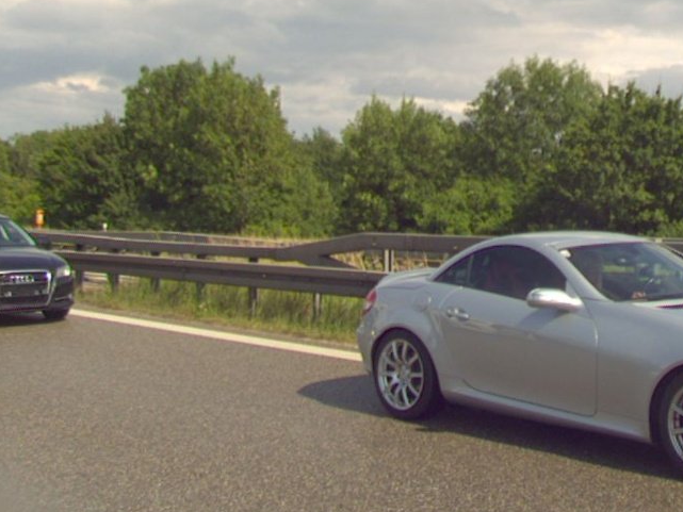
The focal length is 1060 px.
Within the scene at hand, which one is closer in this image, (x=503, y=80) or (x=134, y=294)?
(x=134, y=294)

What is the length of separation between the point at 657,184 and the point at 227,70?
1288 inches

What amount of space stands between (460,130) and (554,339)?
1823 inches

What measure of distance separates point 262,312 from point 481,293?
7498 millimetres

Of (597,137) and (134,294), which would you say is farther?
(597,137)

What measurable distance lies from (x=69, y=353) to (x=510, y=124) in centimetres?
3964

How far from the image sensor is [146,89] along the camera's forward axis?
72.7m

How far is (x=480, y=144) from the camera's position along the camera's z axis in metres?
51.9

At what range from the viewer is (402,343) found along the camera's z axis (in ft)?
23.8

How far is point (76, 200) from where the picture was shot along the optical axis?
238ft

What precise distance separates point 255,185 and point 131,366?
54.7m

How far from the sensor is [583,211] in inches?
1522

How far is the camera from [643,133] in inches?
1482

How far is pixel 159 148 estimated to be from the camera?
71.8 metres

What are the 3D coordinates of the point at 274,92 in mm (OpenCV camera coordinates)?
(-3931, -9658, 64312)

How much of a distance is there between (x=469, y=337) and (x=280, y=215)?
195ft

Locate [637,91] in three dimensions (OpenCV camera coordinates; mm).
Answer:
(11585, -6267, 40373)

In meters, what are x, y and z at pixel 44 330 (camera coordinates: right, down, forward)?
(-3.68, 0.88, 13.89)

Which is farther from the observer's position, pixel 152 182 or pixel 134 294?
pixel 152 182

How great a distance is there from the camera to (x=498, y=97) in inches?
1937

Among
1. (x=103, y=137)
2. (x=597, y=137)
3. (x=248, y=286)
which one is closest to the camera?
(x=248, y=286)

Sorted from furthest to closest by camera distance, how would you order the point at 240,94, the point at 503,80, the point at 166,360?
the point at 240,94
the point at 503,80
the point at 166,360

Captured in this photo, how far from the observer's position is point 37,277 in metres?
14.3
